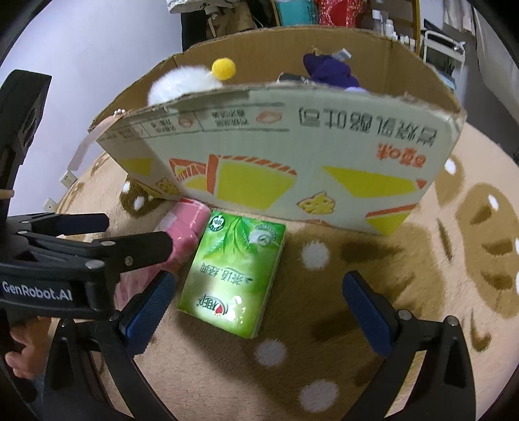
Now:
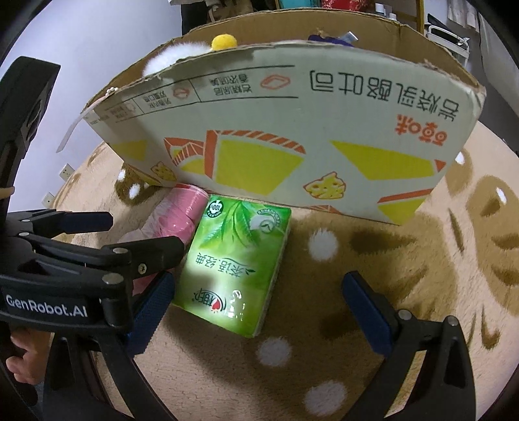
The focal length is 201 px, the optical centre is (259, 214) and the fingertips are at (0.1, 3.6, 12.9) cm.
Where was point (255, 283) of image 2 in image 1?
[253, 290]
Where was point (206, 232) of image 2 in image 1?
[209, 244]
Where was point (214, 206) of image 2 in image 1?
[217, 221]
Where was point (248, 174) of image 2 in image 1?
[247, 192]
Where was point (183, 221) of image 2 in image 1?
[187, 234]
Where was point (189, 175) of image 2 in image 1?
[192, 191]
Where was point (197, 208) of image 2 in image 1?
[200, 221]
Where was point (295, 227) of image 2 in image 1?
[289, 240]
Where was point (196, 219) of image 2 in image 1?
[200, 232]
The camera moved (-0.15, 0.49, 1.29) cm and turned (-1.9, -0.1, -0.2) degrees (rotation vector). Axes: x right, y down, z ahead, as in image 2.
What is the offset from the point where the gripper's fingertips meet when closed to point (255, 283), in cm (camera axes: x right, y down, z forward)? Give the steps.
Match in image 1: (253, 290)
Lens distortion: small
Without the rotation = (253, 290) rotated by (1.9, 0.1, 0.2) degrees = (253, 282)
Shift in x = 253 - 255 = -2 px, too small to triangulate
Estimated depth ≈ 9.5 cm
Right of the camera ≈ -0.2 cm
Down from the camera ≈ 3.4 cm
From the fingertips = (right, down, depth) - fingertips = (-0.2, 3.4, 9.5) - (0.1, 3.6, 12.9) = (-0.3, -0.2, -3.4) cm
Would the fingertips close on that exact spot? maybe
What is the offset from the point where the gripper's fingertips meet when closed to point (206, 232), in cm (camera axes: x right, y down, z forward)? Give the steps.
Match in image 1: (209, 244)
Lens distortion: small
Without the rotation = (209, 244) rotated by (1.9, 0.1, 0.2) degrees = (209, 237)
Shift in y = 237 - 232 = 5 px, too small to triangulate
Estimated depth ≈ 11.1 cm
Right of the camera = (x - centre x) × depth / focal length = (206 - 259) × 11.1 / 201 = -2.9 cm
Down from the camera = (y - centre y) × depth / focal length = (232 - 214) × 11.1 / 201 = 1.0 cm
From the fingertips = (right, down, depth) - fingertips = (-2.9, 1.0, 11.1) - (0.1, 3.6, 12.9) = (-3.0, -2.6, -1.8) cm
Would the fingertips close on that exact spot? no
